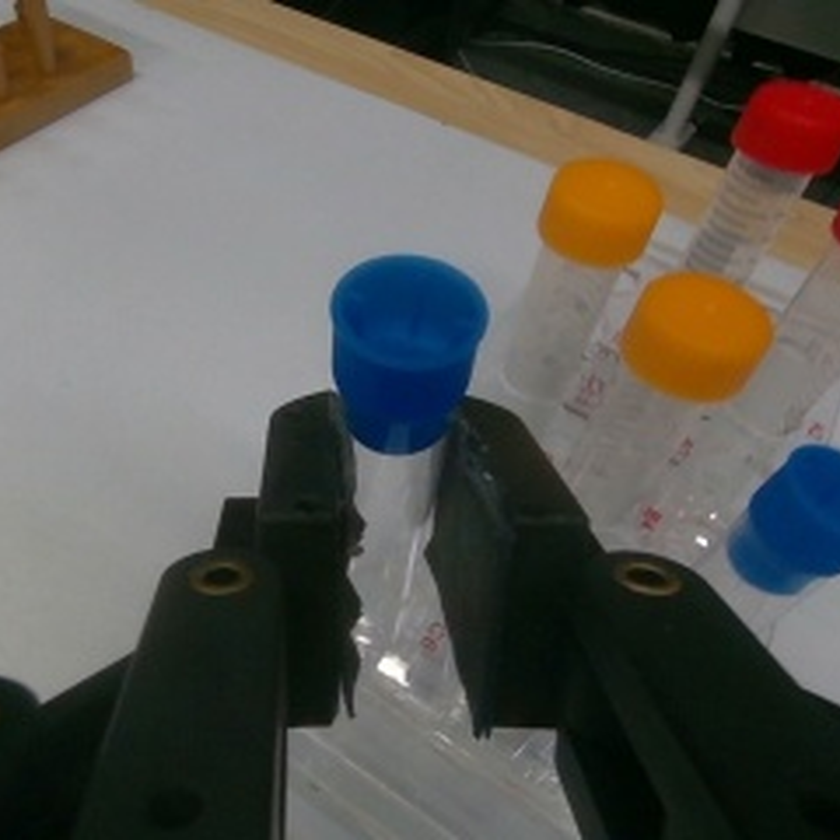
The blue cap located at x=411, y=313, length end to end in mm?
Answer: 19
gripper aperture needed for the blue cap located at x=411, y=313 in mm?
Answer: 12
